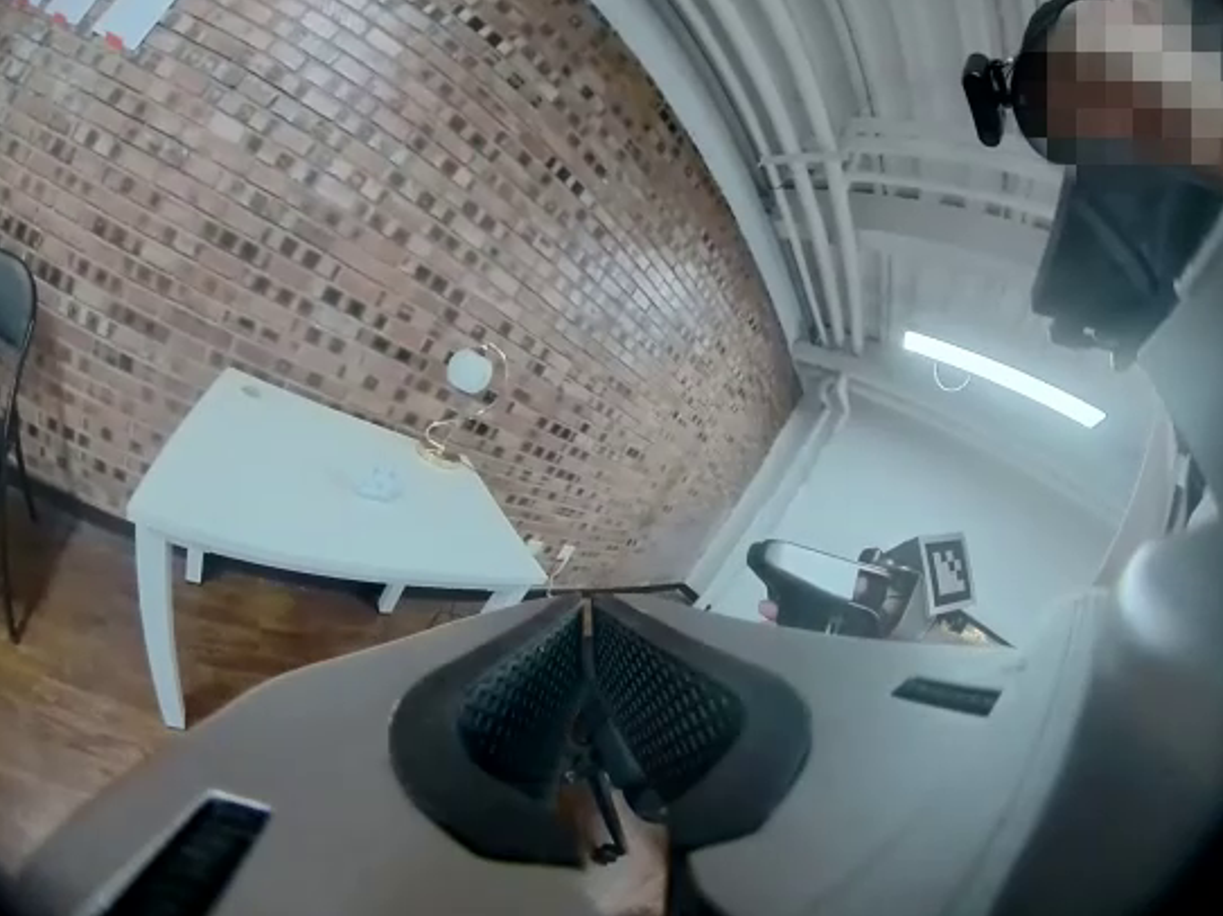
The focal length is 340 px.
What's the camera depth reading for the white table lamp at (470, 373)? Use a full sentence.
The white table lamp at (470, 373) is at a depth of 97.2 cm.
